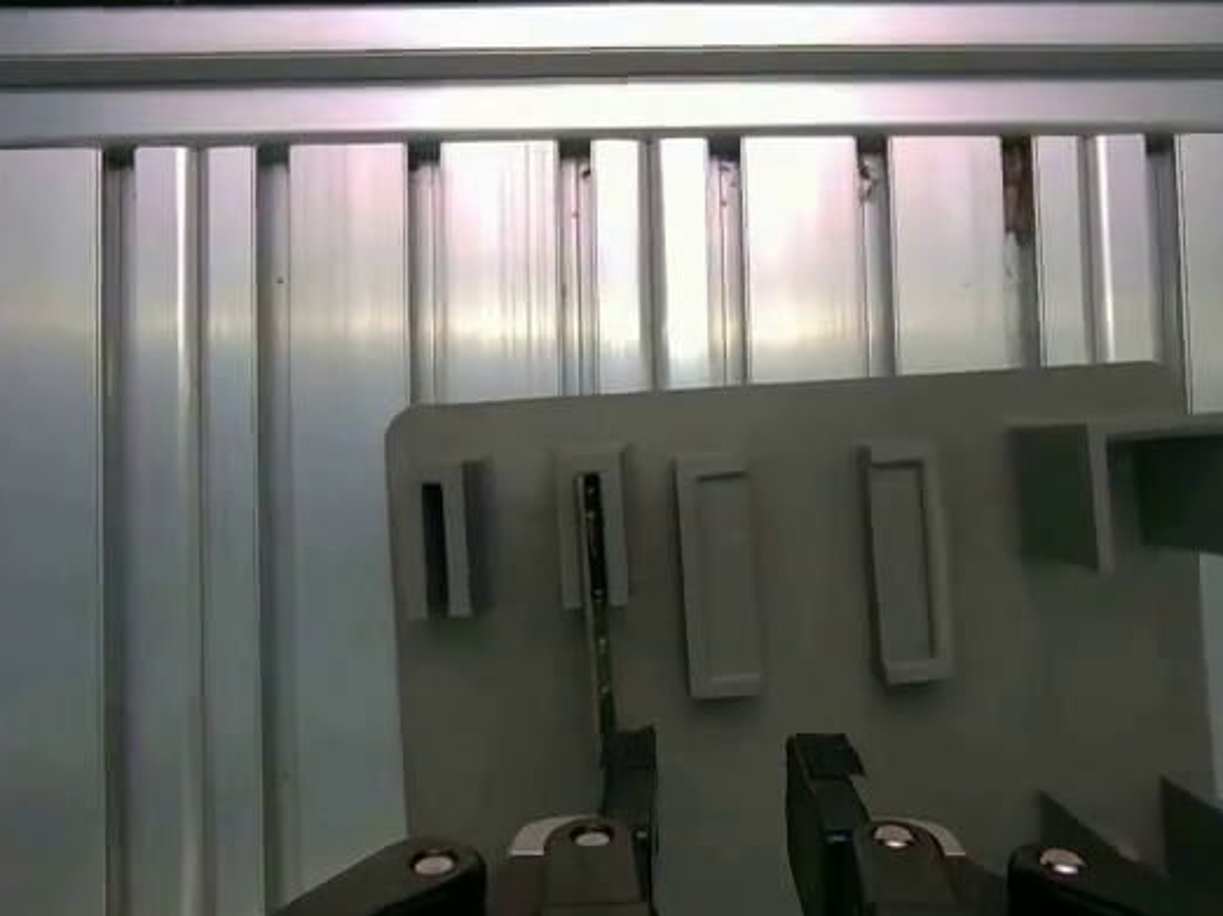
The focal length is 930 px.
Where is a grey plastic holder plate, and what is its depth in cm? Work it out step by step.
Location: (1074, 694)
Opposite edges: (402, 694), (1199, 644)
Size in the image = √((1199 - 402)² + (694 - 644)²) = 799 px
True size ≈ 20.6 cm
Distance from the camera = focal length · true size / size in the image = 930 · 20.6 / 799 = 24.0 cm
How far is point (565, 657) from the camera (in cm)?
23.3
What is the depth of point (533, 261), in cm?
24.6
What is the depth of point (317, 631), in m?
0.24
